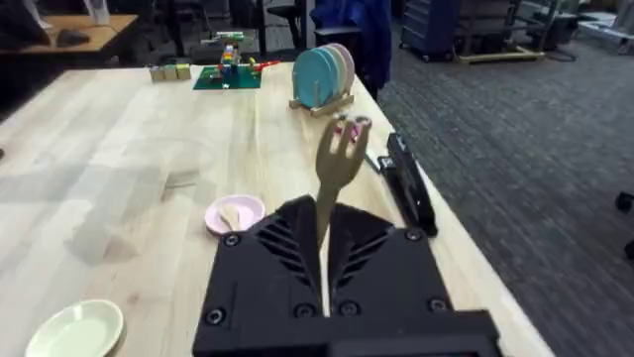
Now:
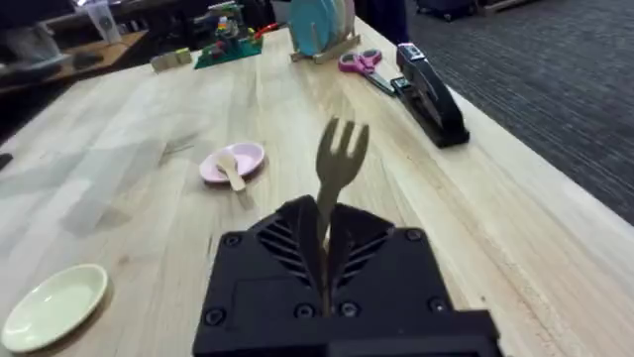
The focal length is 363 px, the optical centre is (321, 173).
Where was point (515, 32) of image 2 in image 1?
[483, 87]
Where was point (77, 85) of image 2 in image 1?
[68, 75]
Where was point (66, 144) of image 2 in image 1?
[62, 150]
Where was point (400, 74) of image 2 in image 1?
[386, 152]
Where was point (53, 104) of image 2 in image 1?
[42, 94]
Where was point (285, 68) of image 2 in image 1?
[283, 113]
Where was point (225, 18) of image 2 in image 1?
[231, 47]
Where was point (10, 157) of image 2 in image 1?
[2, 153]
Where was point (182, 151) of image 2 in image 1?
[184, 188]
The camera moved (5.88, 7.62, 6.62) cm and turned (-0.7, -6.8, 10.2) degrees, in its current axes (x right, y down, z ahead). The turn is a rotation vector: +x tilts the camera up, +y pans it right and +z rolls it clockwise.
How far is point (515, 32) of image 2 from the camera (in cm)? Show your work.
In image 1: (483, 87)
Lens distortion: small
Corrected for the turn = (483, 87) rotated by (0.7, 6.8, -10.2) degrees = (518, 44)
Parallax in y = 44 - 32 = 12 px
Pixels from centre = 44 - 173 = -129 px
Depth = (focal length · move down - pixels from centre · move ahead) / parallax = (363 · 7.62 - (-129) · 6.62) / 12 = (2766.06 - (-853.98)) / 12 = 3620.04 / 12 = 301.7 cm
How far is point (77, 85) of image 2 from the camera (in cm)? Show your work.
In image 1: (68, 75)
Lens distortion: small
Corrected for the turn = (68, 75) rotated by (0.7, 6.8, -10.2) degrees = (114, 117)
Parallax in x = 114 - 77 = 37 px
Pixels from centre = 114 - 321 = -207 px
Depth = (focal length · move right - pixels from centre · move ahead) / parallax = (363 · 5.88 - (-207) · 6.62) / 37 = (2134.44 - (-1370.34)) / 37 = 3504.78 / 37 = 94.7 cm
